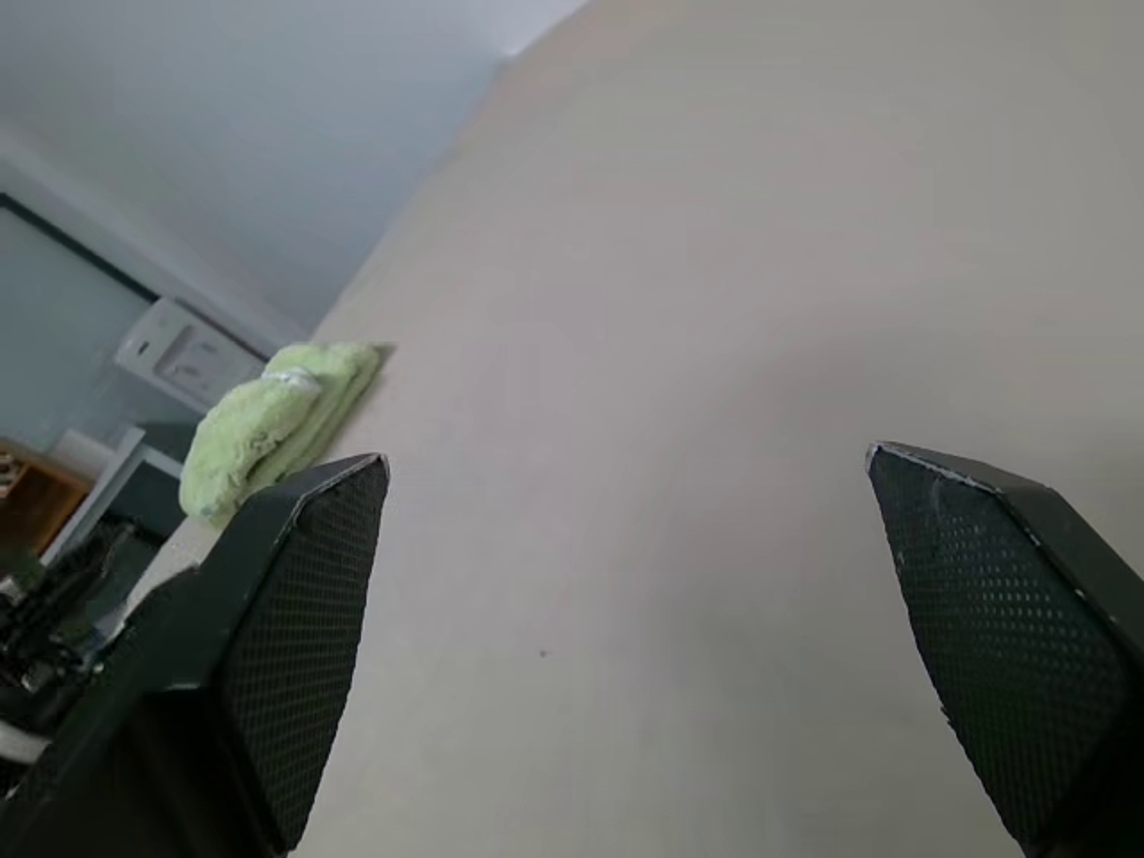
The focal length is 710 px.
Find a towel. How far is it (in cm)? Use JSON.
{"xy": [269, 429], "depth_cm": 49.2}
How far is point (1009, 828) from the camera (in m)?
0.070
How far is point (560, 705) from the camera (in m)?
0.190
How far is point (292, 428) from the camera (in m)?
0.501
